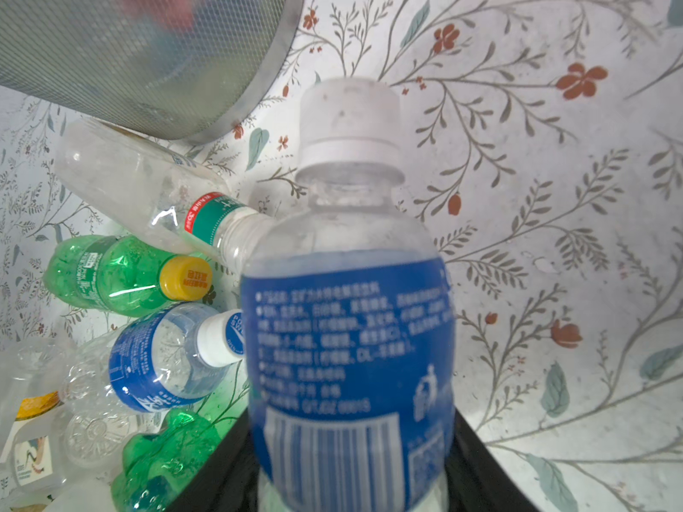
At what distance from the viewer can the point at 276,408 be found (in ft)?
0.20

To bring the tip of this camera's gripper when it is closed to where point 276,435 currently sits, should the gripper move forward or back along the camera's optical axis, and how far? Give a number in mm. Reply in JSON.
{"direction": "back", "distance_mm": 34}

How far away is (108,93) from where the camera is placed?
7.18 inches

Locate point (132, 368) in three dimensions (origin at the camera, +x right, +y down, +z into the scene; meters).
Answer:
(-0.126, 0.064, 0.180)

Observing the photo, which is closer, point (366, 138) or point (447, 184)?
point (366, 138)

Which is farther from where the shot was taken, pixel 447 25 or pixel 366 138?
pixel 447 25

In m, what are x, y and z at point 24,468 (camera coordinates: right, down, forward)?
(-0.258, 0.162, 0.248)

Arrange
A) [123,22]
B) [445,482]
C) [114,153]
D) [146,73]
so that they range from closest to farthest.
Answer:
[445,482], [123,22], [146,73], [114,153]

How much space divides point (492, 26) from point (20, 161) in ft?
2.09

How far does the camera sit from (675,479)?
0.12m

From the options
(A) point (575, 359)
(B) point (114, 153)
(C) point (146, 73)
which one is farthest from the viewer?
(B) point (114, 153)

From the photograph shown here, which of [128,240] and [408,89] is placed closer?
[408,89]

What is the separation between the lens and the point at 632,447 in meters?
0.12

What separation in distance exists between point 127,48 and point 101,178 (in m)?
0.09

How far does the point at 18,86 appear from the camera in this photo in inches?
6.81

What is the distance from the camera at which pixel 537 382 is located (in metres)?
0.14

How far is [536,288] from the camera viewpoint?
140mm

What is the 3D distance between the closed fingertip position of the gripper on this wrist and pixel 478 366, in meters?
0.09

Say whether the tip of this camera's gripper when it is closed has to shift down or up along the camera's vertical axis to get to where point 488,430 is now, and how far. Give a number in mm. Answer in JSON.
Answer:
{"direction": "down", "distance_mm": 36}

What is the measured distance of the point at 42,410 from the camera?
1.054 feet

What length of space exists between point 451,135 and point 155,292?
222mm

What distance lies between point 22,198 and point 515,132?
24.68 inches

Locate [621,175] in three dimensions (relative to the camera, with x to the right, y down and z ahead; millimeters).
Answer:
(130, -35, 126)

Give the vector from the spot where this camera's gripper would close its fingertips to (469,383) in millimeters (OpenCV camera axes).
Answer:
(66, 16, 56)

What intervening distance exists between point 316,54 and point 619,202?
0.667 ft

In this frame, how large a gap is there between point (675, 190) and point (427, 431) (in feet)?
0.50

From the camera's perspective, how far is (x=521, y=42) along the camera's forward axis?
5.77 inches
